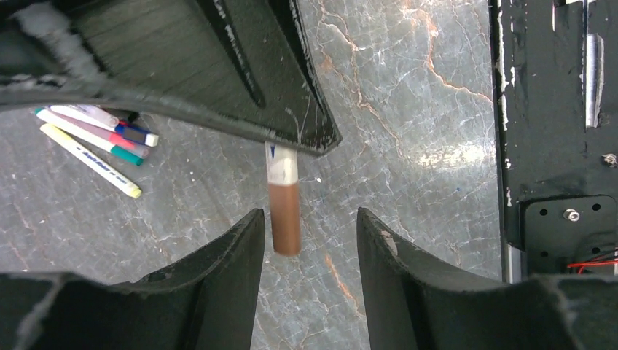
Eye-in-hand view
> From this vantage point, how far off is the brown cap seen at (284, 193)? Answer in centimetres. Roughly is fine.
12 centimetres
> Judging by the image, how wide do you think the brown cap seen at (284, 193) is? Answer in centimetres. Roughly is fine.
1 centimetre
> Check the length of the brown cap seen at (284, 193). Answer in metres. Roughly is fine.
0.03 metres
